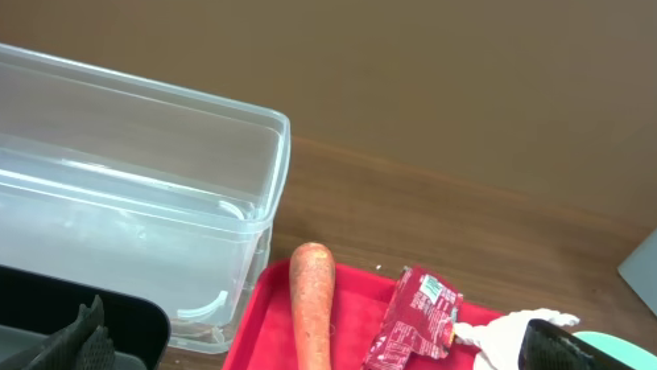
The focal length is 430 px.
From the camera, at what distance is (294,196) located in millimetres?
484

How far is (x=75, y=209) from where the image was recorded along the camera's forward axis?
0.229 meters

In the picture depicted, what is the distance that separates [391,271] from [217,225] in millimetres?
225

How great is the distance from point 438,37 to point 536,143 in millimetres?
213

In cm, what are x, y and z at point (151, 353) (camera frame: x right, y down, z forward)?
(-10.7, 10.2, 25.3)

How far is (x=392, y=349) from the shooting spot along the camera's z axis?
0.293m

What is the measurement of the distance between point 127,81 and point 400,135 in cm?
37.6

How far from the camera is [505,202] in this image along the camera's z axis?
0.616 meters

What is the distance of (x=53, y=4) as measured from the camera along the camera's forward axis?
0.552 metres

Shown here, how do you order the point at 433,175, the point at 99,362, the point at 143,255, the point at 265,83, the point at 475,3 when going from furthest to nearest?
the point at 433,175 → the point at 265,83 → the point at 475,3 → the point at 143,255 → the point at 99,362

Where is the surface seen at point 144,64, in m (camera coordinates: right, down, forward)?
(-0.256, -0.168, 0.587)

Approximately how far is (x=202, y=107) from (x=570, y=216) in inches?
21.75

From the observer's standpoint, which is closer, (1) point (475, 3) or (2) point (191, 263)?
(2) point (191, 263)

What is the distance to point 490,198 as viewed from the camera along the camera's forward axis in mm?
616

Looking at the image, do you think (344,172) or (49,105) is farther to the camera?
(344,172)

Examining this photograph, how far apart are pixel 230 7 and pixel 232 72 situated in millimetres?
83

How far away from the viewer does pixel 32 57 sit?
1.187 feet

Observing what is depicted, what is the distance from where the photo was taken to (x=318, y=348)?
0.911 ft

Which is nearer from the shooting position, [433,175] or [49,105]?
[49,105]

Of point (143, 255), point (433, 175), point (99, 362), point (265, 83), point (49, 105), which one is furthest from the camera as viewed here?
point (433, 175)

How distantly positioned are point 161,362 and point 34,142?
27.2 centimetres

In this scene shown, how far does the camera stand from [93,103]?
380mm

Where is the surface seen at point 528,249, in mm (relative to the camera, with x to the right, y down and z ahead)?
(241, 77, 521)
